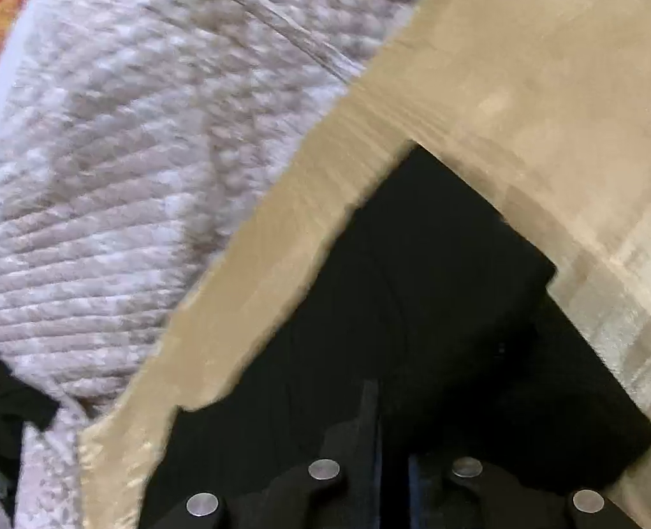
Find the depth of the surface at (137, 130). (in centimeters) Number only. 45
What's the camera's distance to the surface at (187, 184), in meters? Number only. 0.49
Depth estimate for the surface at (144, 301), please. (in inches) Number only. 23
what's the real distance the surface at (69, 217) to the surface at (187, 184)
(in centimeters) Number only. 23
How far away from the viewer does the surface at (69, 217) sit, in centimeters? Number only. 53
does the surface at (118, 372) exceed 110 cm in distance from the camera No
